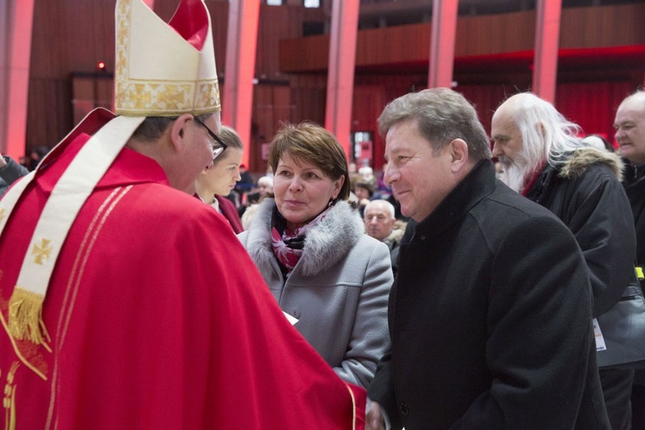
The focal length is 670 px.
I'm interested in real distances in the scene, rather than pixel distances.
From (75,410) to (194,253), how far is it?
0.40 meters

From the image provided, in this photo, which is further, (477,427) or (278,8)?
(278,8)

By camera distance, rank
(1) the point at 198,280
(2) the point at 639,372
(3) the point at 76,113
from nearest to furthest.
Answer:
(1) the point at 198,280, (2) the point at 639,372, (3) the point at 76,113

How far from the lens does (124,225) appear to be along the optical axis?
1409 mm

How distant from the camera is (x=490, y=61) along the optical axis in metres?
18.1

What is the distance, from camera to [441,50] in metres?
14.3

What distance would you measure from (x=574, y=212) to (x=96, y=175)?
1876 mm

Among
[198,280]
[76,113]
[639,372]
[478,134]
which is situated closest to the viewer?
[198,280]

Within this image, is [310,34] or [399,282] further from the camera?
[310,34]

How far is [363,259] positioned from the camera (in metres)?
2.20

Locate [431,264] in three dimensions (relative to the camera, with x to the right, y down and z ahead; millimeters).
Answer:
(268, 122, 1655)

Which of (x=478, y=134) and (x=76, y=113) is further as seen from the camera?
(x=76, y=113)

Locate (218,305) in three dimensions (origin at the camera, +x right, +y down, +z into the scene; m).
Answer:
(-0.22, 0.19, 1.44)

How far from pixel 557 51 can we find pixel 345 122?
199 inches

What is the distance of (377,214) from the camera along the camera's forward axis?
4891 millimetres

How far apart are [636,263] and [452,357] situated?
6.28 feet

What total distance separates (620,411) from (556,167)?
103 cm

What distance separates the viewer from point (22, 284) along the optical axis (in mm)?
1420

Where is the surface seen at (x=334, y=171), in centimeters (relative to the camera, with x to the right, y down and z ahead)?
(4, -15, 237)

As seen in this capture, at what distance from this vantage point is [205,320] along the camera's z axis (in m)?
1.42

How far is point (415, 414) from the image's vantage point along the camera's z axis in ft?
5.51

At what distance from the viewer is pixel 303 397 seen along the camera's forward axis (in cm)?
158

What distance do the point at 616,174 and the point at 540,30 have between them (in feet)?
41.6
